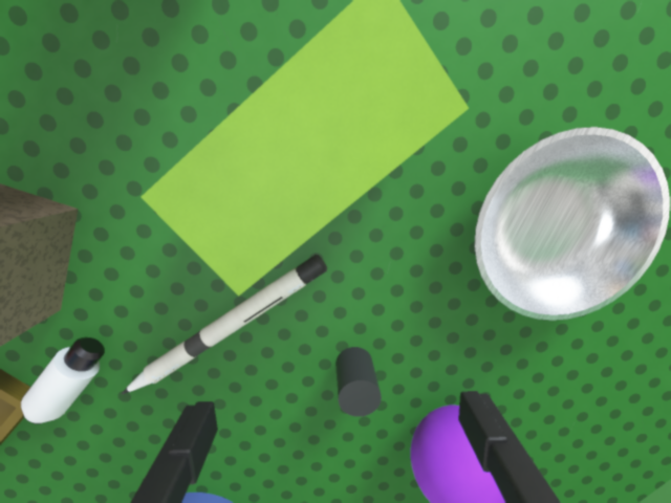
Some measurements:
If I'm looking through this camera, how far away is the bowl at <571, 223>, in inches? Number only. 7.3
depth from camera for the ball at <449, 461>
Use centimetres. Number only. 17.4
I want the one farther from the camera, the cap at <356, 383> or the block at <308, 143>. cap
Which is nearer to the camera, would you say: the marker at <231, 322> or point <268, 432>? marker at <231, 322>
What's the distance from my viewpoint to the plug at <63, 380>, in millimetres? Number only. 177
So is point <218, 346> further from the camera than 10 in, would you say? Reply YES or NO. NO
